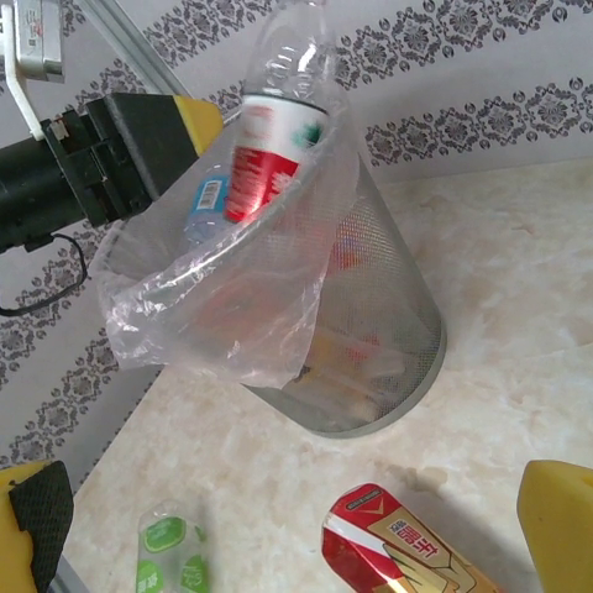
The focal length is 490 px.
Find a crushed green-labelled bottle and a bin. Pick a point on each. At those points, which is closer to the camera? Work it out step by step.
Crushed green-labelled bottle: pixel (172, 542), depth ≈ 49.5 cm
Bin: pixel (378, 345), depth ≈ 42.5 cm
Depths: 42.5 < 49.5
Closer: bin
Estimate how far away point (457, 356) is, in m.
0.501
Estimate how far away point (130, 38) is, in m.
0.783
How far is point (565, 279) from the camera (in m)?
0.486
